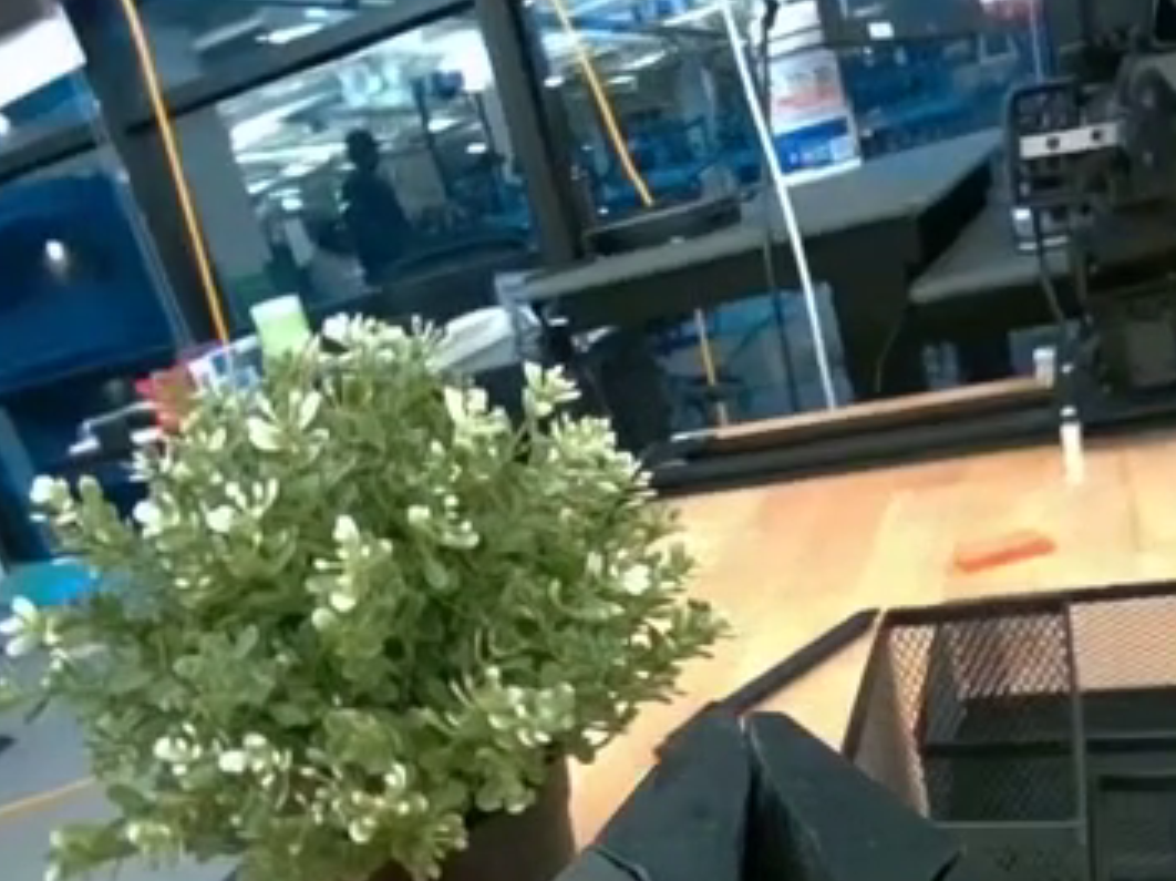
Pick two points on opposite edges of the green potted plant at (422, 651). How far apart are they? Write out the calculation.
Actual size ~ 14.8 cm
Endpoints: (92, 566), (635, 707)
Size in pixels = sqrt((635 - 92)**2 + (707 - 566)**2) = 561 px
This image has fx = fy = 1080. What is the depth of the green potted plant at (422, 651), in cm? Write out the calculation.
Distance = focal length * actual size / size in pixels = 1080 * 14.8 / 561 = 28.5 cm
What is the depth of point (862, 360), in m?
1.120
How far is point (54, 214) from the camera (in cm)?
368.2
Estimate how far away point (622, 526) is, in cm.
33.6
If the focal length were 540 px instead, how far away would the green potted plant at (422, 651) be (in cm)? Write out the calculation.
Distance = focal length * actual size / size in pixels = 540 * 14.8 / 561 = 14.2 cm
